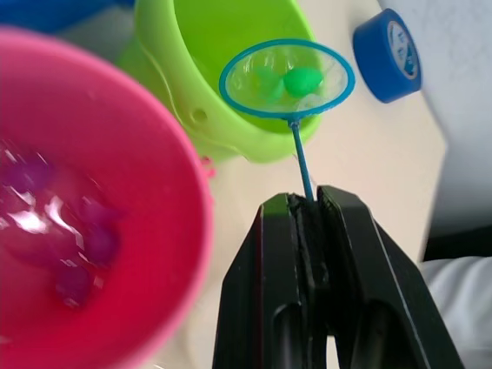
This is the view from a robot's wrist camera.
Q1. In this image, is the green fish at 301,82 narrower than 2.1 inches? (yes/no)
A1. Yes

